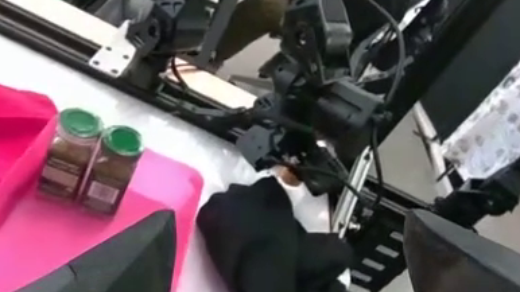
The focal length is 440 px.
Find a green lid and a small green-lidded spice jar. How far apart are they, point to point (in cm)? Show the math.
Green lid: at (80, 123), depth: about 43.9 cm
Small green-lidded spice jar: at (121, 147), depth: about 44.4 cm
Difference in the image plane: about 4.7 cm
Depth difference = 44.4 - 43.9 = 0.5 cm
Total distance = sqrt(difference in the image plane^2 + depth difference^2) = sqrt(4.7^2 + 0.5^2) = 4.7 cm
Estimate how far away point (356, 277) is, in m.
0.876
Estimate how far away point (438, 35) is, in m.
0.592
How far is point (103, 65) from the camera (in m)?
0.687
